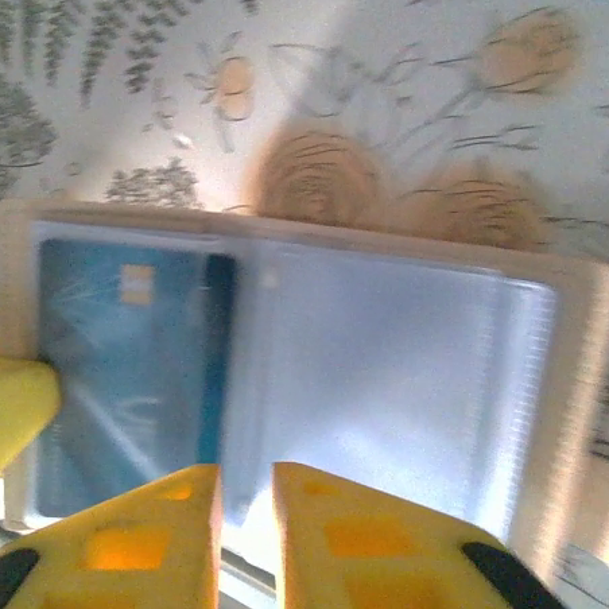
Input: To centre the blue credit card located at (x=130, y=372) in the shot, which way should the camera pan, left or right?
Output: left
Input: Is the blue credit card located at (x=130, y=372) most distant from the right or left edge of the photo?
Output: right
